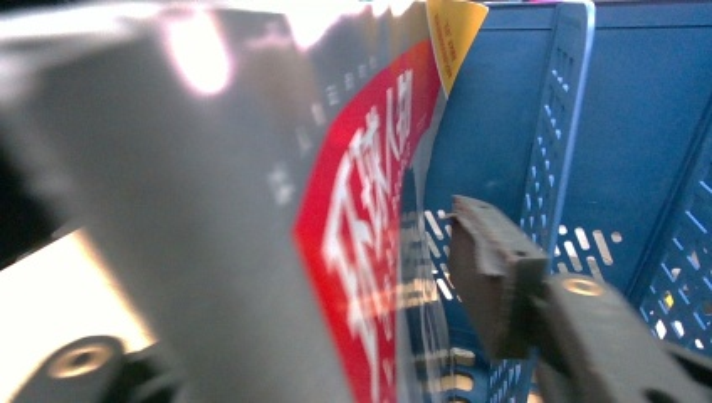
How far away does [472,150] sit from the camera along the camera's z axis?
0.247 meters

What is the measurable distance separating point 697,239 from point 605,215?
48 mm

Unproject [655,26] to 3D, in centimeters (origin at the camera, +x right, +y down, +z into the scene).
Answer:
(15.2, -8.8, 18.3)

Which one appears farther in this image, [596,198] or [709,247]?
[596,198]

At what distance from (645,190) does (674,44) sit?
83mm

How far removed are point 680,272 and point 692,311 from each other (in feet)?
0.072

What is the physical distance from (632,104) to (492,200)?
9.7 centimetres

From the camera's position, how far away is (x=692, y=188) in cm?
20.1

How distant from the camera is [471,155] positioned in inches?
9.78

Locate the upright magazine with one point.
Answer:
(370, 209)

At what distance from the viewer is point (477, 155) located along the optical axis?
247 mm

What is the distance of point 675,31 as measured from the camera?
0.181 meters

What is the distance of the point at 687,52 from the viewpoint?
184mm

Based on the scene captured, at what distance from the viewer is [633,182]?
0.220m

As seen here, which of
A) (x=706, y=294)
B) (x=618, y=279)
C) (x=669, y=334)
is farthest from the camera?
(x=618, y=279)

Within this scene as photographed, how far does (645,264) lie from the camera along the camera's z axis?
23.7 centimetres

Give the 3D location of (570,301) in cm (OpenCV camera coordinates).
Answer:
(3.9, 1.8, 6.6)
